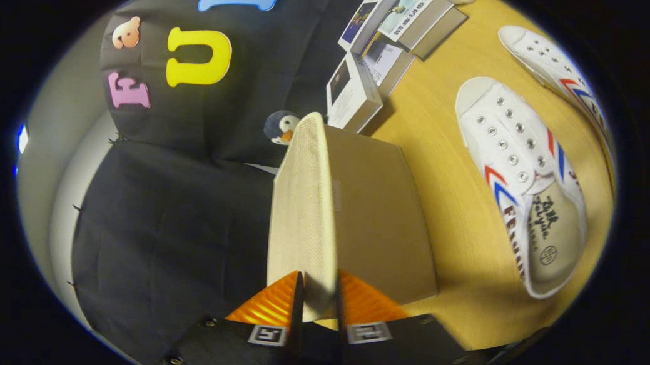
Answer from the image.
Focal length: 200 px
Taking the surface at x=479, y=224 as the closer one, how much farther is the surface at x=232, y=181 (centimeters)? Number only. 81.8
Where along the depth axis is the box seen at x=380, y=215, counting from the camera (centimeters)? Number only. 22.1
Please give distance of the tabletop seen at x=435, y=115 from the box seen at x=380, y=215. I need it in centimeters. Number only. 19.9
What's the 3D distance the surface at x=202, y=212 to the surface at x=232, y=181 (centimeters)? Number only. 25.0
